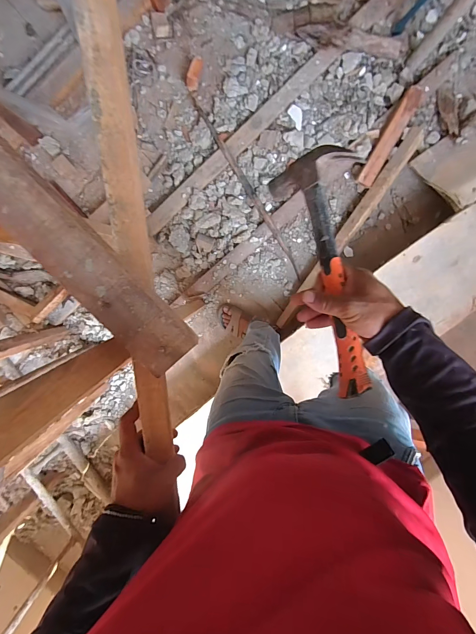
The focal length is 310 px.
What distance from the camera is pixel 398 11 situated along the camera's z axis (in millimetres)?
1110

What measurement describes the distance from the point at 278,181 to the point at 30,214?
12.07 inches

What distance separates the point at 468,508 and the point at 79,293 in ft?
1.47

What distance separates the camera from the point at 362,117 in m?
1.07

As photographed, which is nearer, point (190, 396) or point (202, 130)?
point (202, 130)

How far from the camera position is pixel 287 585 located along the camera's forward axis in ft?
0.58

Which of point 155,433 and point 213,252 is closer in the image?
point 155,433

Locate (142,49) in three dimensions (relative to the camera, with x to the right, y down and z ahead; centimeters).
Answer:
(-34.0, -95.7, 110.3)

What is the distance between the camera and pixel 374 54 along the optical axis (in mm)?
1083

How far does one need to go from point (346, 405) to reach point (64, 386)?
0.49 m

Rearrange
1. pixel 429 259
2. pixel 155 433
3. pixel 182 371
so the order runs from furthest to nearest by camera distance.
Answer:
pixel 182 371, pixel 429 259, pixel 155 433

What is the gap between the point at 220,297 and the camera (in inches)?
47.44

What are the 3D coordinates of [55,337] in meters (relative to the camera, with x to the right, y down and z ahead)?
(-0.711, 0.081, 1.202)

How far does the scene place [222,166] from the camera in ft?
3.66

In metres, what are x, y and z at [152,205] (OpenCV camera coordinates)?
(-0.320, -0.415, 1.154)

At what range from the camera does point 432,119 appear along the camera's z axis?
111.3 cm

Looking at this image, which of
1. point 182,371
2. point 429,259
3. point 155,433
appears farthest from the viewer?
point 182,371

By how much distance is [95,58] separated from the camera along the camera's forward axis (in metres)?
0.33

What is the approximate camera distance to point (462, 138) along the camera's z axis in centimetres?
108.0

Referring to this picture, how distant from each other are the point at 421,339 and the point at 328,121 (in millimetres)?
1061

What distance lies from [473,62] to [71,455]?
2.12 m

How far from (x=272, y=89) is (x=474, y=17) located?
2.302 ft
